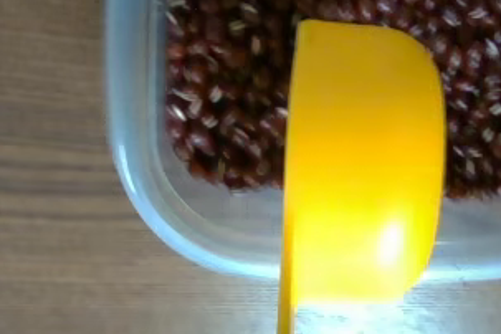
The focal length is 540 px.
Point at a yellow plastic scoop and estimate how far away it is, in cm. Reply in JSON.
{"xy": [366, 126], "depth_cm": 10.4}
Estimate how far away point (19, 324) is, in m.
0.221
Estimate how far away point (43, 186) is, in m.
0.204
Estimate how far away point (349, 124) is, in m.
0.104
